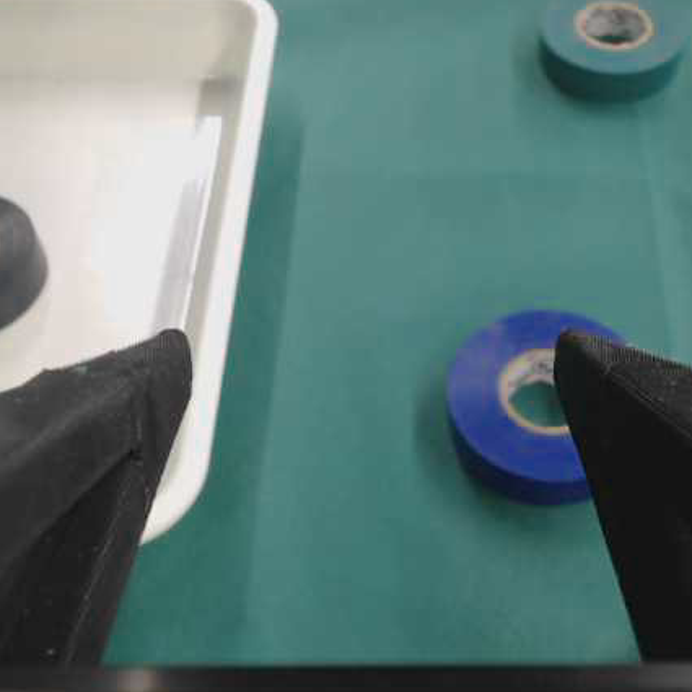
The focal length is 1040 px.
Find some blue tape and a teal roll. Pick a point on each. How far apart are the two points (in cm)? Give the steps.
Blue tape: pixel (528, 461), depth: about 36.6 cm
Teal roll: pixel (611, 38), depth: about 51.5 cm
Offset in the image plane: about 20.1 cm
Depth offset = 51.5 - 36.6 = 14.9 cm
Total distance = sqrt(offset in the image plane^2 + depth offset^2) = sqrt(20.1^2 + 14.9^2) = 25.0 cm
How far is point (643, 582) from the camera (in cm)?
13.1
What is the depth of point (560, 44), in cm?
50.5
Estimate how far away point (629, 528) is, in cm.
13.6
